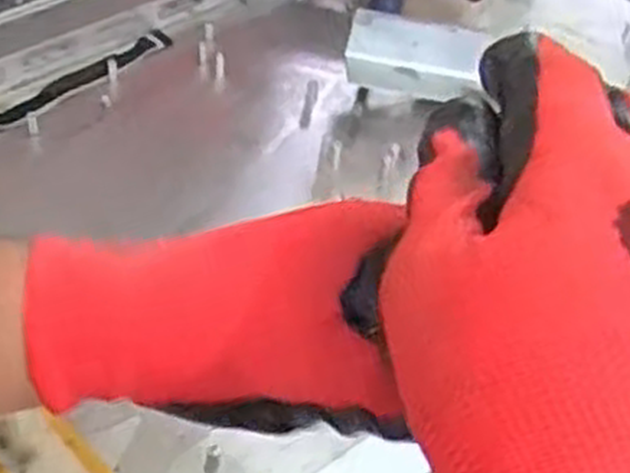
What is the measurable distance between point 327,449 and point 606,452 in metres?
0.328

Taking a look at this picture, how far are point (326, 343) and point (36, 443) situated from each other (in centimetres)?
25.1

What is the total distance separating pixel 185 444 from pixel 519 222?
12.66 inches

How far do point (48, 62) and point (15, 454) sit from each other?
1.119 ft

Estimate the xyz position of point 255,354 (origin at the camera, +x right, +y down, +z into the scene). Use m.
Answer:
(-0.018, 0.035, 0.290)

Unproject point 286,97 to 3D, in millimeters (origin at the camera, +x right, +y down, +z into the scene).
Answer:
(-22, -98, 714)

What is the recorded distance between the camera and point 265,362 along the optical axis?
28.9 centimetres

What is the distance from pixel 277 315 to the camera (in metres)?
0.293

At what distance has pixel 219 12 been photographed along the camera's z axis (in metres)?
0.800

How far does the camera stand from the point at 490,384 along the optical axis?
20.2cm

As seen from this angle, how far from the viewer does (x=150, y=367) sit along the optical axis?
0.968ft

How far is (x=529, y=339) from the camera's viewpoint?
0.203 metres

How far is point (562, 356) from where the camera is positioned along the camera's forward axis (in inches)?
7.85

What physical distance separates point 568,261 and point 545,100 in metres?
0.054

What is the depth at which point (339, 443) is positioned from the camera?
506mm

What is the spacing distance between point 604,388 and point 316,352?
112 millimetres

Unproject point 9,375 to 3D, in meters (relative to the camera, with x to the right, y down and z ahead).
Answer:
(-0.094, 0.043, 0.292)

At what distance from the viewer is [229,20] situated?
794 mm
